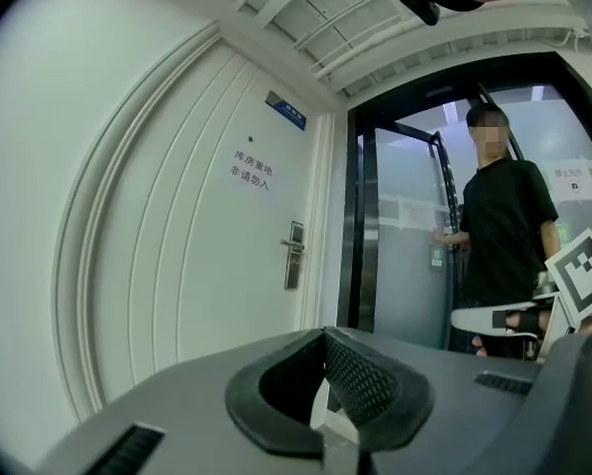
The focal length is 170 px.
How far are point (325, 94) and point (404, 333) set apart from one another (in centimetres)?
182.9

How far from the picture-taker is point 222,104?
641 millimetres

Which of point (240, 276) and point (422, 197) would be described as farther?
point (422, 197)

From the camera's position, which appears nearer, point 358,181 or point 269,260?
point 269,260

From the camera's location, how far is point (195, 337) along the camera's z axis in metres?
0.51

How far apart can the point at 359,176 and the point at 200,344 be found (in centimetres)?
133.9

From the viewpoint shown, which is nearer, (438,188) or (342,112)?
(438,188)

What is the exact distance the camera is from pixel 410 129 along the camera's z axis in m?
1.16

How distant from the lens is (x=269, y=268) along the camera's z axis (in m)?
0.74

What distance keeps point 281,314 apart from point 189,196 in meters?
0.62

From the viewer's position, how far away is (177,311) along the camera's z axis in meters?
0.49

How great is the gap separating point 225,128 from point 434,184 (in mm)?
1400

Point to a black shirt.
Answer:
[508,230]

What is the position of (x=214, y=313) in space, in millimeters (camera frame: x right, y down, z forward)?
(-303, 272, 571)

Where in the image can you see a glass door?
[410, 242]

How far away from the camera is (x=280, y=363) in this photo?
6.6 cm

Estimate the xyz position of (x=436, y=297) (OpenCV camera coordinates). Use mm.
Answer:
(931, 402, 875)

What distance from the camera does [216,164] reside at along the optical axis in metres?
0.63

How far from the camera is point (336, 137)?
44.81 inches
